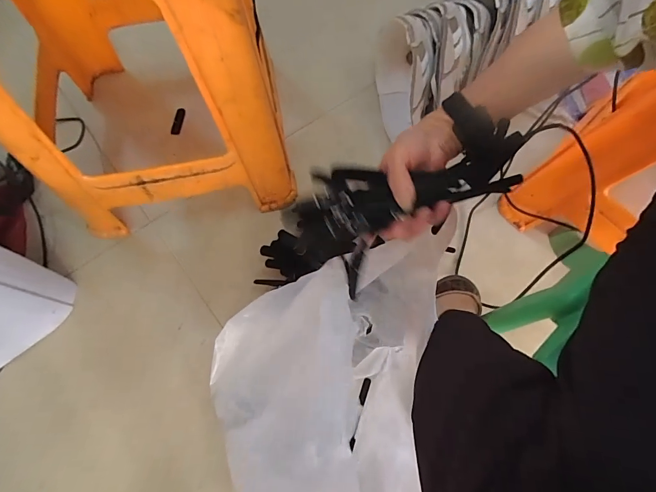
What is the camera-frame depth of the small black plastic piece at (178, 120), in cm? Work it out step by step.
Edges: (182, 108), (174, 135)
Real size parallel to the image plane ≈ 5.8 cm
Size in pixels = √((182 − 174)² + (135 − 108)²) = 28 px
Focal length ≈ 360 px
Distance from the camera = focal length × real size ÷ size in pixels = 360 × 5.8 ÷ 28 = 74.6 cm
